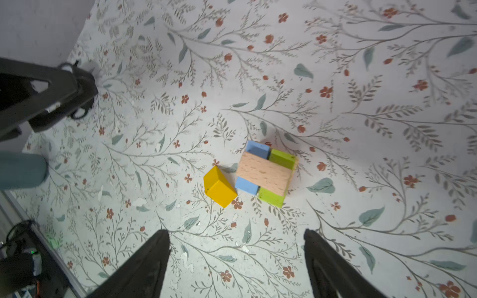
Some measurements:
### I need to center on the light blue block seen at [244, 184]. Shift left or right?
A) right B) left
A

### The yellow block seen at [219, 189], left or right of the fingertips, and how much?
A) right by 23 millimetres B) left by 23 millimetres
B

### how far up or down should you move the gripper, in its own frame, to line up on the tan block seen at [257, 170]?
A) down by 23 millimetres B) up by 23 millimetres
A

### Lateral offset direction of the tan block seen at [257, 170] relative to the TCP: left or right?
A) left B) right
B

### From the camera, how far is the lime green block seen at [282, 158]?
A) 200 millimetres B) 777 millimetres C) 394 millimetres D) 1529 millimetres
A

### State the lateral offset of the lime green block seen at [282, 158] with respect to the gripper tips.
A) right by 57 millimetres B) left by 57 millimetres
A

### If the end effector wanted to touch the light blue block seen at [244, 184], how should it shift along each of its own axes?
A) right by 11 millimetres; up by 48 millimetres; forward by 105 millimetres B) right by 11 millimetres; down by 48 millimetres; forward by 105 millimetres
B

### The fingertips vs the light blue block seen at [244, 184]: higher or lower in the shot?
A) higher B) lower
B

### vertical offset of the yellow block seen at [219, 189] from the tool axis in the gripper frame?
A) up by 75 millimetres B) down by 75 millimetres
B

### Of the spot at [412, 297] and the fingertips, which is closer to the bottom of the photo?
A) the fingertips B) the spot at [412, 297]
B

